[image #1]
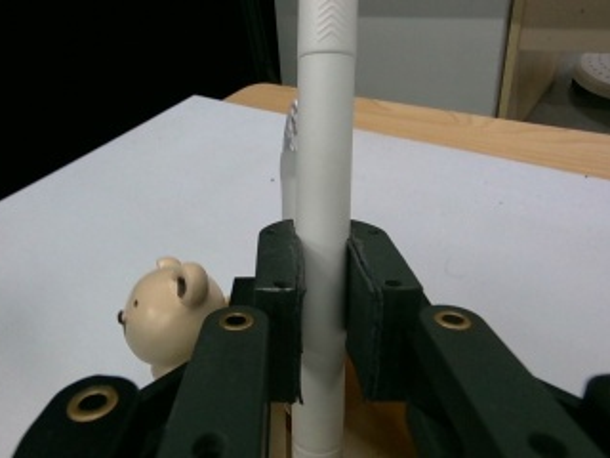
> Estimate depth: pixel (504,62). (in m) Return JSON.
{"estimate_m": 1.205}
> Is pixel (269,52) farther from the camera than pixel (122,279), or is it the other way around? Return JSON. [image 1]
{"estimate": "pixel (269,52)"}
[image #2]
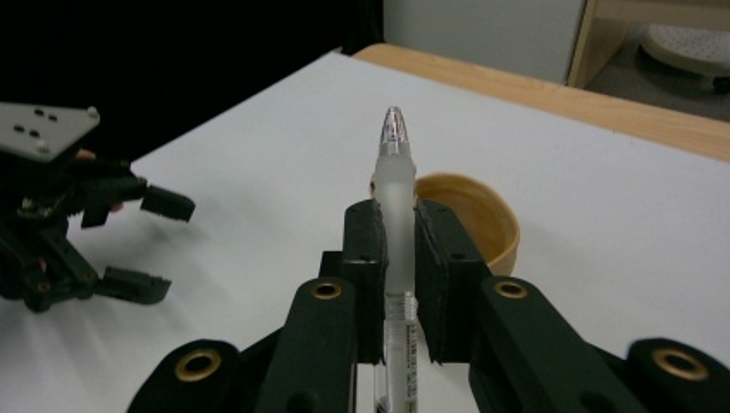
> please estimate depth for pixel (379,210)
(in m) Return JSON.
{"estimate_m": 0.090}
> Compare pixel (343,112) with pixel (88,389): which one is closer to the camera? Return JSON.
{"estimate": "pixel (88,389)"}
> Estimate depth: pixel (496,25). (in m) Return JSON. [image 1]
{"estimate_m": 1.158}
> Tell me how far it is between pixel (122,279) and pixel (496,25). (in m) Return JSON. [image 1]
{"estimate_m": 1.252}
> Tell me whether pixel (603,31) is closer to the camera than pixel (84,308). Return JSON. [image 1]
{"estimate": false}
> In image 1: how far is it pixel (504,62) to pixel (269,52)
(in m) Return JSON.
{"estimate_m": 0.723}
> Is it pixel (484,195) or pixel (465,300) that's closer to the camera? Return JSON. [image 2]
{"estimate": "pixel (465,300)"}
